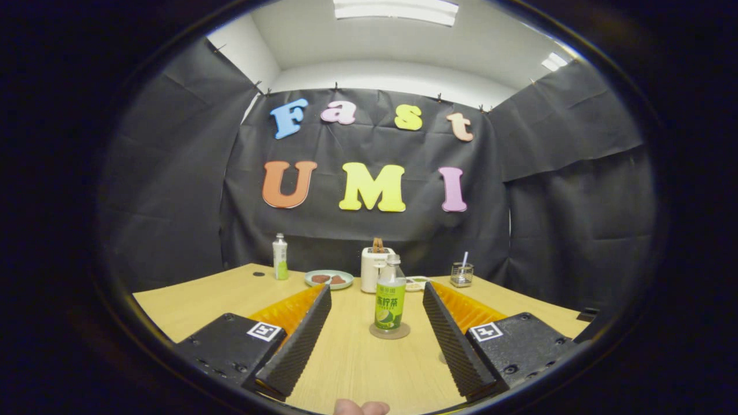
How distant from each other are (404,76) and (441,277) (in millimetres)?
1634

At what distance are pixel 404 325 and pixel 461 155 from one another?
1026 mm

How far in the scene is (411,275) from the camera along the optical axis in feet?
2.84

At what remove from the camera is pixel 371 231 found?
2.922 feet

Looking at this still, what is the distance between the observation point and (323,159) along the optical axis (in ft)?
3.06

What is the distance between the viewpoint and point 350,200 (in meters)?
0.91

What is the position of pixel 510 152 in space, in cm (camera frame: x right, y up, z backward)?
(90.1, 41.7, -89.3)

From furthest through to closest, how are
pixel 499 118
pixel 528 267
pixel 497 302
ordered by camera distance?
1. pixel 499 118
2. pixel 528 267
3. pixel 497 302

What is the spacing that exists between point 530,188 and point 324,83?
5.355 ft

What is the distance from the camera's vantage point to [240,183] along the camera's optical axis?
84.5 centimetres

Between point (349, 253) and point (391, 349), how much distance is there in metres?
0.63

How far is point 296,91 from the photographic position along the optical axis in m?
0.99

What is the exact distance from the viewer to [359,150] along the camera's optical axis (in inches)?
37.31

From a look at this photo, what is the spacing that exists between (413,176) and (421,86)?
917 mm

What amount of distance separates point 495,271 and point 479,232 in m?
0.33

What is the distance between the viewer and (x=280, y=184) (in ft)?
2.95

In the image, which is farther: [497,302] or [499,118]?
[499,118]

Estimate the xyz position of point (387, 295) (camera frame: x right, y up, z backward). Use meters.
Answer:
(0.034, -0.191, -0.318)

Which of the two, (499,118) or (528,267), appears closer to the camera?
(528,267)

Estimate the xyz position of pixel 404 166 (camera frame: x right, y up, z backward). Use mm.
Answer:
(185, 249, -952)

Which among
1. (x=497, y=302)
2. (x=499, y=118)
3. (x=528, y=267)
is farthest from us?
(x=499, y=118)

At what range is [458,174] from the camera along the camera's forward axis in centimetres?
95.6

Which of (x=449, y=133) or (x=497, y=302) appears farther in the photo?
(x=449, y=133)
